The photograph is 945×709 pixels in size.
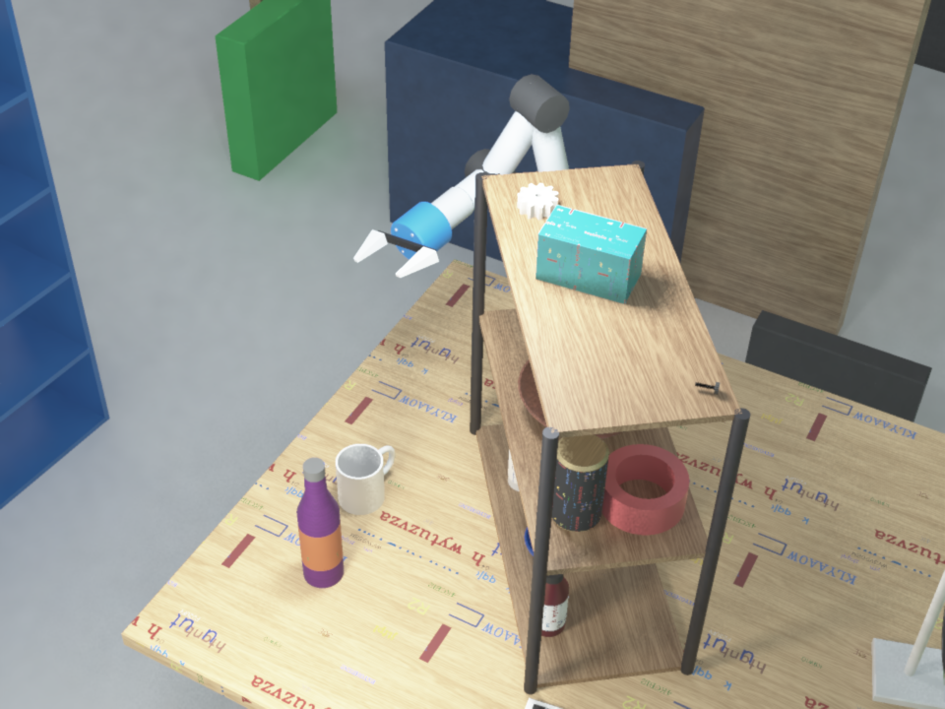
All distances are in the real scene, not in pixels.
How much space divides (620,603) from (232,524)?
59.5 centimetres

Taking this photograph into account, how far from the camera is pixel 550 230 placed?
1.652 meters

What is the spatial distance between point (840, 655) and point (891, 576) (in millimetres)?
174

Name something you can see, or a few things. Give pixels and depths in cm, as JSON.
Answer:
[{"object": "gear", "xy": [537, 201], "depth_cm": 178.3}, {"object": "mug", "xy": [362, 478], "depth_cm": 201.3}]

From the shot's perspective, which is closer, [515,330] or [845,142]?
[515,330]

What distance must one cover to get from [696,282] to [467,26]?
3.079 feet

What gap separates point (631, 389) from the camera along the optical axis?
1.555 meters

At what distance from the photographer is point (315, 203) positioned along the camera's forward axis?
4069mm

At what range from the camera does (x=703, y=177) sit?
351.2 cm

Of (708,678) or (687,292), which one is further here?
(708,678)

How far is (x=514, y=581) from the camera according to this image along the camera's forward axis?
196.7cm

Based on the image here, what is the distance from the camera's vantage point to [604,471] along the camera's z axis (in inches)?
65.25

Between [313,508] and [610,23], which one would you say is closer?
[313,508]

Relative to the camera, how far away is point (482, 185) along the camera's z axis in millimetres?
1857

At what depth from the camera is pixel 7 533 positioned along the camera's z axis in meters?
3.121

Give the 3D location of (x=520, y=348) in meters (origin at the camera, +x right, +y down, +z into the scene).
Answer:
(0.070, -0.009, 1.969)

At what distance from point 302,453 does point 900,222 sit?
8.232 feet

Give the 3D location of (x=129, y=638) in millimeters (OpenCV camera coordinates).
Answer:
(-482, 399, 1900)
